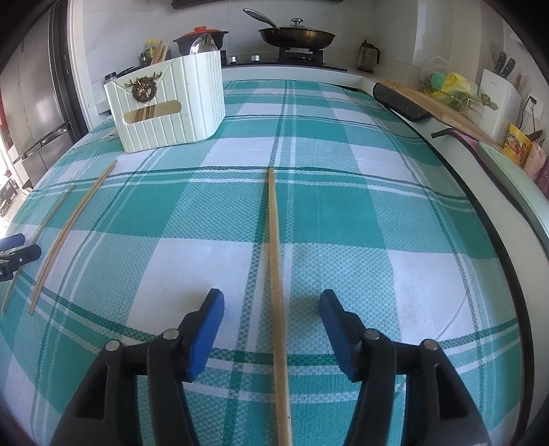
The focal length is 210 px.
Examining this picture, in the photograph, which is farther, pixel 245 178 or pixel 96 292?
pixel 245 178

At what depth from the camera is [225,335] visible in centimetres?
11.0

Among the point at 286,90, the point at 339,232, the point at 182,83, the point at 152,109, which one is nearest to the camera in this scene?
the point at 339,232

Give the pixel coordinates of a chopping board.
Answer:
(436, 106)

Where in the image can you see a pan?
[297, 36]

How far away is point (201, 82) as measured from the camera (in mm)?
198

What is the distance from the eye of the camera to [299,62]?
0.596 metres

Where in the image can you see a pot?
(184, 43)

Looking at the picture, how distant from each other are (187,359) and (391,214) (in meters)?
0.187

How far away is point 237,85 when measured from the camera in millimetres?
495

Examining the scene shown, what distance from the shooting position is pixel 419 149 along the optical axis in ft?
0.876

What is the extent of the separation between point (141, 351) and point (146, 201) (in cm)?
16.2

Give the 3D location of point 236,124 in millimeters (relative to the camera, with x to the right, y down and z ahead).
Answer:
(-53, -174, 291)

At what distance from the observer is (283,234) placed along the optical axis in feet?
0.510

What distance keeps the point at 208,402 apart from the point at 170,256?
0.103 meters

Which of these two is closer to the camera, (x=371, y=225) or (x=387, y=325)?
(x=387, y=325)

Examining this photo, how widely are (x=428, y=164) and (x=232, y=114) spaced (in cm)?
33.7

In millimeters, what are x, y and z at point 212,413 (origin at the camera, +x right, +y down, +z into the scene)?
(-31, 93, 80)

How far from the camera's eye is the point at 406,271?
133mm

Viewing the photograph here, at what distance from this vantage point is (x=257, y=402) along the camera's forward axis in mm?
85
